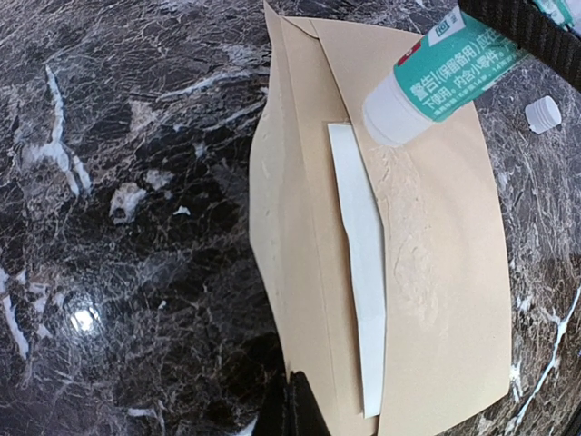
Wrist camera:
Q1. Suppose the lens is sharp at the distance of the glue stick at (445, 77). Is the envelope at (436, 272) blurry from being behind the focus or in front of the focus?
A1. Behind the focus.

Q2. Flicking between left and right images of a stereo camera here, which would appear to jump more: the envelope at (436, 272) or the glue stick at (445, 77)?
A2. The glue stick.

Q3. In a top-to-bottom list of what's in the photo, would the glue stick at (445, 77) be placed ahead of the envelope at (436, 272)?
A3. Yes.

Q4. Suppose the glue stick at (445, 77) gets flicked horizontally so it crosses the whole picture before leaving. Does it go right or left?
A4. Left.

